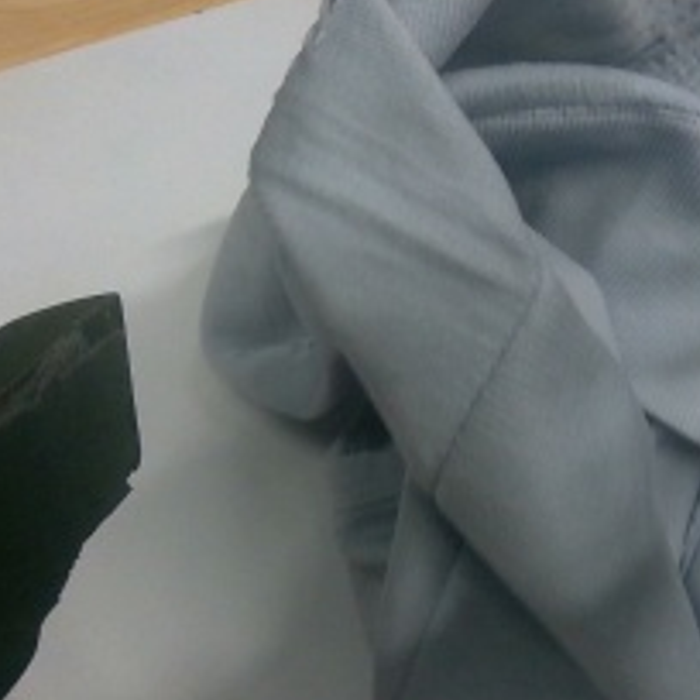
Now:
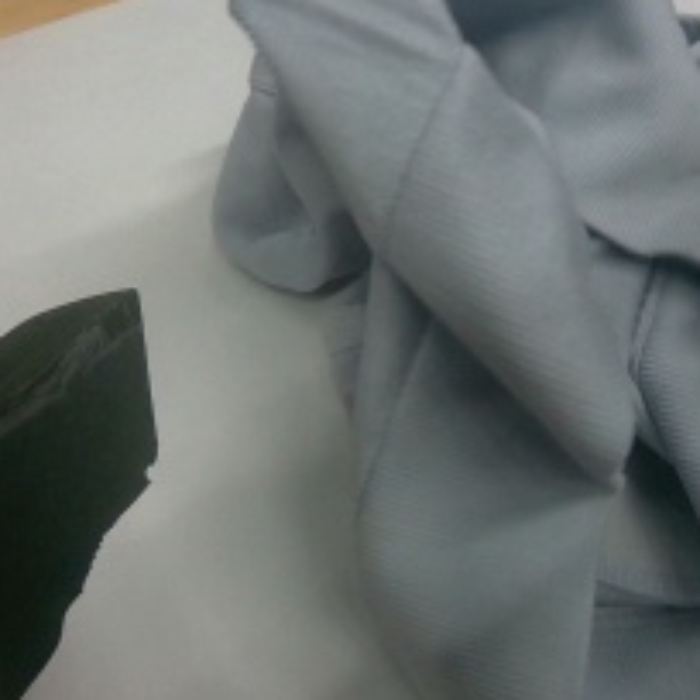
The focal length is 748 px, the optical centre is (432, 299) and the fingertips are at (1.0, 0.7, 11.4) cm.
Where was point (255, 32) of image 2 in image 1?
[285, 236]
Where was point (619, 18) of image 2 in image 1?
[694, 178]
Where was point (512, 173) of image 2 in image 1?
[588, 413]
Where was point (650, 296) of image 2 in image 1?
out of view
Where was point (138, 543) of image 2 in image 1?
out of view
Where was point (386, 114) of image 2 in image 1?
[445, 351]
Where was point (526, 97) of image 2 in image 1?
[577, 249]
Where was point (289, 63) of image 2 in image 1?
[329, 279]
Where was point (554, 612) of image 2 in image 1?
out of view
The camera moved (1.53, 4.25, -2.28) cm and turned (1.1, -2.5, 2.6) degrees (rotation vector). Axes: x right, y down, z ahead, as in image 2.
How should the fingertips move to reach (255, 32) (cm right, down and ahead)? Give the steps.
Match in image 1: (285, 236)
Lens distortion: small
Corrected for the turn = (285, 236) rotated by (-1.1, 2.5, -2.6) degrees = (316, 257)
Shift in y = 257 - 32 = 225 px
Pixels from centre = 257 - 299 = -42 px
Depth = (focal length × move down - pixels from centre × move ahead) / shift = (748 × 4.25 - (-42) × (-2.28)) / 225 = (3179 - 95.76) / 225 = 3083.24 / 225 = 13.7 cm
Right of the camera = (x - centre x) × depth / focal length = (255 - 432) × 13.7 / 748 = -3.2 cm
Down from the camera = (y - centre y) × depth / focal length = (32 - 299) × 13.7 / 748 = -4.9 cm
From the fingertips = (right, down, depth) - fingertips = (-3.2, -4.9, 13.7) - (1.0, 0.7, 11.4) = (-4.2, -5.6, 2.3) cm
Between the fingers? no
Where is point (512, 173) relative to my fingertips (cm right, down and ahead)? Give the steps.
Match in image 1: (588, 413)
Lens distortion: small
Corrected for the turn = (588, 413) rotated by (-1.1, 2.5, -2.6) degrees = (628, 421)
Shift in y = 421 - 173 = 248 px
Pixels from centre = 421 - 299 = 122 px
Depth = (focal length × move down - pixels from centre × move ahead) / shift = (748 × 4.25 - 122 × (-2.28)) / 248 = (3179 - (-278.16)) / 248 = 3457.16 / 248 = 13.9 cm
Right of the camera = (x - centre x) × depth / focal length = (512 - 432) × 13.9 / 748 = 1.5 cm
Down from the camera = (y - centre y) × depth / focal length = (173 - 299) × 13.9 / 748 = -2.3 cm
From the fingertips = (right, down, depth) - fingertips = (1.5, -2.3, 13.9) - (1.0, 0.7, 11.4) = (0.5, -3.0, 2.5) cm
Between the fingers? no
